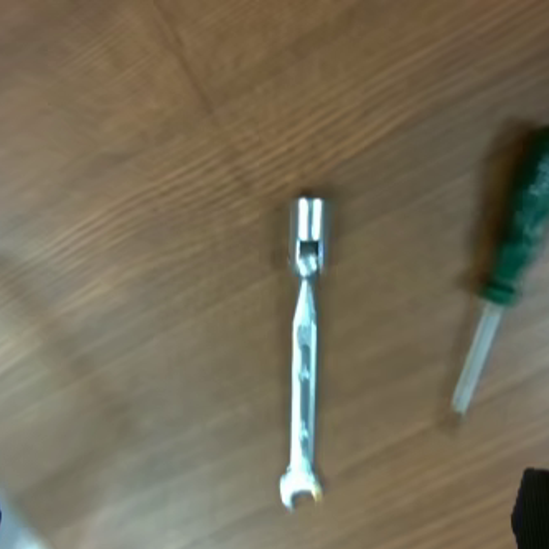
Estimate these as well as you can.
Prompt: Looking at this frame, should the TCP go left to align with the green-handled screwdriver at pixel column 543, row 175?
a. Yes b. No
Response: b

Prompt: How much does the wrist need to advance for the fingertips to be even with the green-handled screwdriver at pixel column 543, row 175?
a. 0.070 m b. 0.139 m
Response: b

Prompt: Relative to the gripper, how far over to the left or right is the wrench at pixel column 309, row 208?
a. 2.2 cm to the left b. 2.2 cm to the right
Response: b

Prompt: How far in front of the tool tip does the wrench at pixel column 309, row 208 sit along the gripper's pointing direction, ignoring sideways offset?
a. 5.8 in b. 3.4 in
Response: a

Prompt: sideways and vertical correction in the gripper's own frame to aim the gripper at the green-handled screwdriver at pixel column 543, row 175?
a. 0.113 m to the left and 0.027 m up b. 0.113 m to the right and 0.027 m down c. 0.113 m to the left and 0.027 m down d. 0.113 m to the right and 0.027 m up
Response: d

